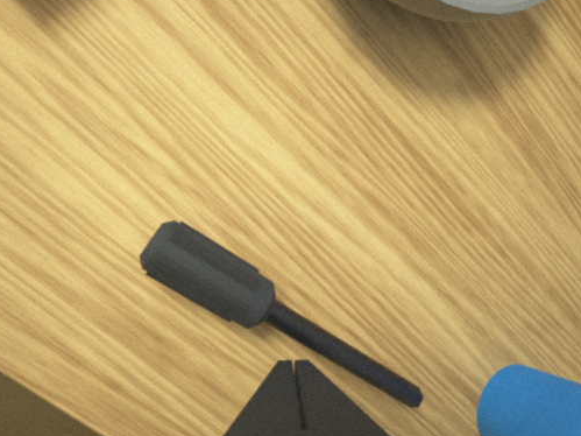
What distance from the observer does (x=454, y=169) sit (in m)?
0.16

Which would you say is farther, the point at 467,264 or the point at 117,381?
the point at 467,264

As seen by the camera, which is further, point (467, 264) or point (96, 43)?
point (467, 264)

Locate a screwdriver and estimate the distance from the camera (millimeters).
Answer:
(253, 301), 109 millimeters

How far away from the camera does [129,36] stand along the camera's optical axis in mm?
112

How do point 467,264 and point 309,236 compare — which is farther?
point 467,264

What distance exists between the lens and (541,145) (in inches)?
7.23

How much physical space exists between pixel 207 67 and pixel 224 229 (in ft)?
0.21

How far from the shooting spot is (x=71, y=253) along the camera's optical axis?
0.352 ft

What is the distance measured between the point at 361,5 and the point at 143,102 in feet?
0.35

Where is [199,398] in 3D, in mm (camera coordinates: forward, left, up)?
(123, 37, -72)

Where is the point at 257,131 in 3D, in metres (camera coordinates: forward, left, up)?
(0.130, 0.014, 0.036)

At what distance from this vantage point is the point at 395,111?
0.498 feet

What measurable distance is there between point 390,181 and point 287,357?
92 millimetres

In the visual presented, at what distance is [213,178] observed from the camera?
0.12 meters

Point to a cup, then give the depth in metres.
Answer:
[561,434], 0.136 metres

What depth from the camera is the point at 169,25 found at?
0.12m

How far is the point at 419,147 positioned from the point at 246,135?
0.09 meters

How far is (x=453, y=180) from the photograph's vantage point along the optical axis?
0.537ft
